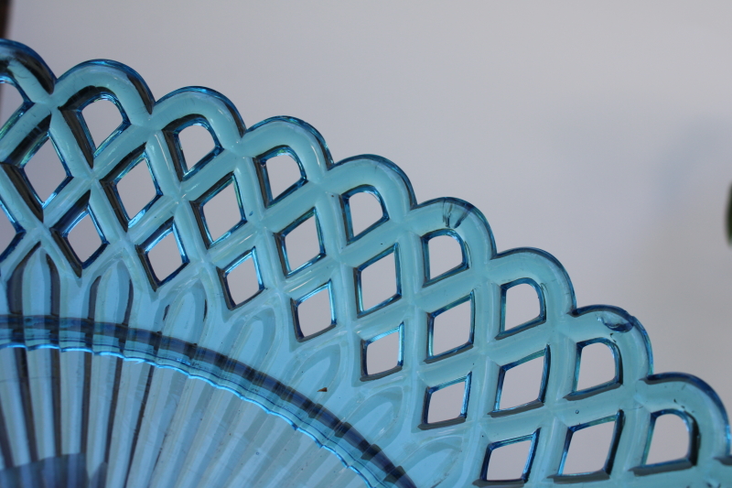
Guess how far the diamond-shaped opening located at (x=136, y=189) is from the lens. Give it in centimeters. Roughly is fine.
About 21 cm.

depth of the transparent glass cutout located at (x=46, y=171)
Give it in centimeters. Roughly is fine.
The transparent glass cutout located at (x=46, y=171) sits about 20 cm away.

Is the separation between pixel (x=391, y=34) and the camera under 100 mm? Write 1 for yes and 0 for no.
0

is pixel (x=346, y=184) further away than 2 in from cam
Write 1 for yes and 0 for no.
1

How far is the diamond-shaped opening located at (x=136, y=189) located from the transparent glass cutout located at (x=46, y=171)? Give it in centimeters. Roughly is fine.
Just about 2 cm.

